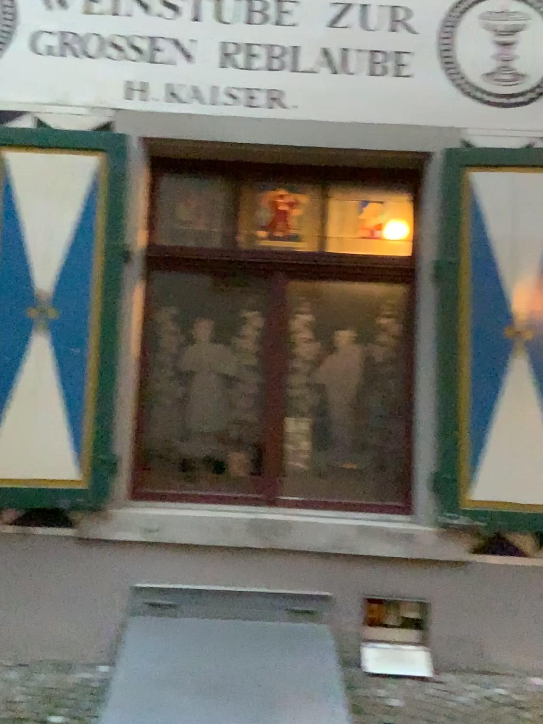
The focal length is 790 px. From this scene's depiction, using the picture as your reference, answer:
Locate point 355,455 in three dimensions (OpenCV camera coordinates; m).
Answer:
(0.44, 0.49, 4.17)

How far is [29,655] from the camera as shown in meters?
3.79

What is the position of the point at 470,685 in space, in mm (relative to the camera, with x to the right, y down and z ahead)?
(901, 1466, 3650)

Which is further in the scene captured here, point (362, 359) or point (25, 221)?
point (362, 359)

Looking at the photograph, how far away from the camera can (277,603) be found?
151 inches

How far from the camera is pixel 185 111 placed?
413cm

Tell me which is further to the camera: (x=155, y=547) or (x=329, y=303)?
(x=329, y=303)

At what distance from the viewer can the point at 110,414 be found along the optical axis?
3.89 meters

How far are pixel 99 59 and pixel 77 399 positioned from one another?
182 centimetres

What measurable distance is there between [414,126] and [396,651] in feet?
8.64

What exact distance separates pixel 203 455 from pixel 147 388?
0.46 metres

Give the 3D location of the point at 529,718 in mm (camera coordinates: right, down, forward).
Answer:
(1068, 1476, 3340)

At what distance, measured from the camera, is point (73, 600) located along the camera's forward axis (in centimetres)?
384

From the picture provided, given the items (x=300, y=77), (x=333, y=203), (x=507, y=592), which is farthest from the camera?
(x=333, y=203)

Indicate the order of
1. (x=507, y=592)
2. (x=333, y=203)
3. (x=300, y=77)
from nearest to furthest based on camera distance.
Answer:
(x=507, y=592)
(x=300, y=77)
(x=333, y=203)

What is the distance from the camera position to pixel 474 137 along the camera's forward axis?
4144mm

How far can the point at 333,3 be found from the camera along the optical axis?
4229 mm

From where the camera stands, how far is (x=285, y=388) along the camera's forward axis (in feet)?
13.8

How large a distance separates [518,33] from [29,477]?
340cm

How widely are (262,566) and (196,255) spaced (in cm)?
165

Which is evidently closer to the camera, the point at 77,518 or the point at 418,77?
the point at 77,518

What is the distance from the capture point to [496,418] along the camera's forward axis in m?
3.87

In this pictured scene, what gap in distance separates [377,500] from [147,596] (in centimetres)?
126
